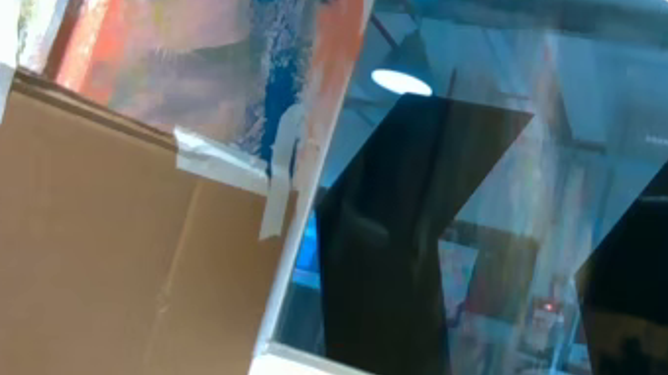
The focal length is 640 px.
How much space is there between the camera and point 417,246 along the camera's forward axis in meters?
0.936

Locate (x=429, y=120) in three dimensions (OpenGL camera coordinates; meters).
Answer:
(0.147, 0.101, -0.970)

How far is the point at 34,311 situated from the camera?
63.1cm

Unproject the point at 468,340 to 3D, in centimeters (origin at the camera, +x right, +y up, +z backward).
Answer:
(18.9, -21.6, -87.2)

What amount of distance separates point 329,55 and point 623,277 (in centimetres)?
53.2

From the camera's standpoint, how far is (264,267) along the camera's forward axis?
0.944m

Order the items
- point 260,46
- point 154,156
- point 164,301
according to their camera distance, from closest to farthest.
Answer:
point 154,156 < point 164,301 < point 260,46

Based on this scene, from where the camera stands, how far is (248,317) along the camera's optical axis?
93.3 centimetres

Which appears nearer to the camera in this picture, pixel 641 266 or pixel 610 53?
pixel 641 266

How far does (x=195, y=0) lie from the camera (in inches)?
29.09

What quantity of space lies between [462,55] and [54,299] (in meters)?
0.636

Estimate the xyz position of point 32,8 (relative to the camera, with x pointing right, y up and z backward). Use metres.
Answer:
(-0.245, 0.147, -0.586)

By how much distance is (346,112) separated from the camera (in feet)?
3.388

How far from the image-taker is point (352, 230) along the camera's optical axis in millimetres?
986

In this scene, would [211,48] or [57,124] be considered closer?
[57,124]

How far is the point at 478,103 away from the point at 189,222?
0.444 m

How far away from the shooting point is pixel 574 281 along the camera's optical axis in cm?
82.5

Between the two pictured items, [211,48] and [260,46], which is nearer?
[211,48]

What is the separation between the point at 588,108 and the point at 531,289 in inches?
10.57

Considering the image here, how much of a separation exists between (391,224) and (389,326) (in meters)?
0.152

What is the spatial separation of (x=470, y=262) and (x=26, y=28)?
0.592 m

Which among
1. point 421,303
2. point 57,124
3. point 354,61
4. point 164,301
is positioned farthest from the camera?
point 354,61

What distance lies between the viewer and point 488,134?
3.031ft
